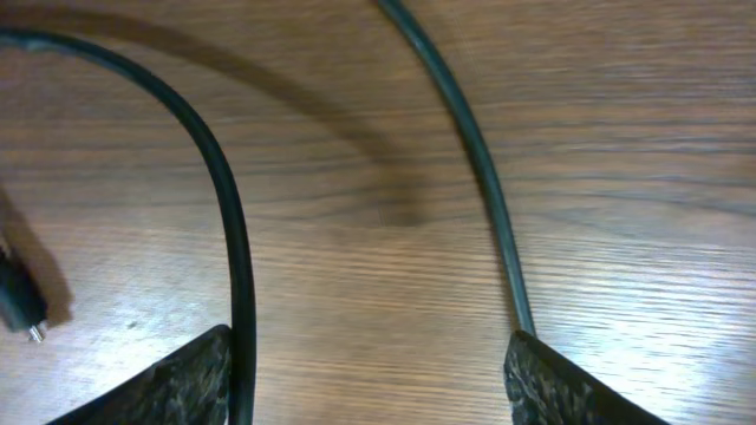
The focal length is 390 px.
how far do I still have to push forward to be even with the plug
[A] 5.0 centimetres
[B] 2.6 centimetres
[A] 5.0 centimetres
Work out how far left or right the plug is from the claw.
[A] right 14.2 centimetres
[B] left 14.2 centimetres
[B] left 14.2 centimetres
